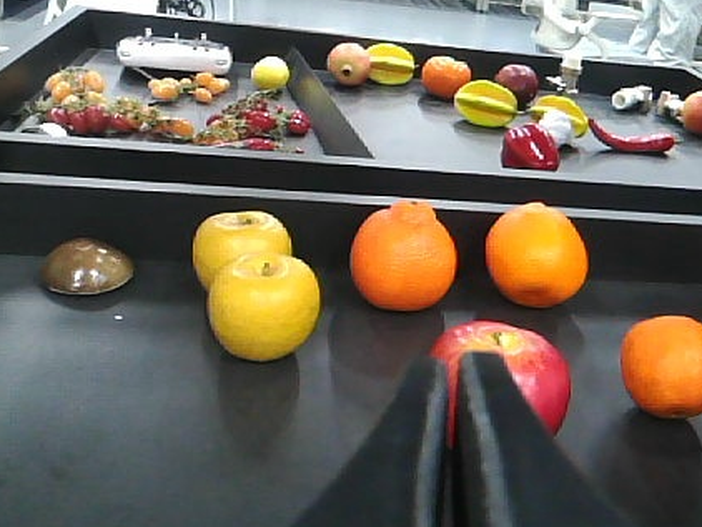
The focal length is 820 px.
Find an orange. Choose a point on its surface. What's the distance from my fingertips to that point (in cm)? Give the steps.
Where the fingertips would meet: pixel (458, 406), depth ≈ 12.0 cm
Orange: pixel (536, 251), depth ≈ 73.0 cm
Ahead = object depth - fingertip depth = 73.0 - 12.0 = 61.0 cm
Right of the fingertips ≈ 7.1 cm
Down from the fingertips ≈ 1.5 cm
Distance = sqrt(ahead^2 + right^2 + down^2) = sqrt(61.0^2 + 7.1^2 + 1.5^2) = 61.4 cm
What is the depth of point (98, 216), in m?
0.725
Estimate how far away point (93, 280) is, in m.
0.674
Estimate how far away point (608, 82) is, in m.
1.625
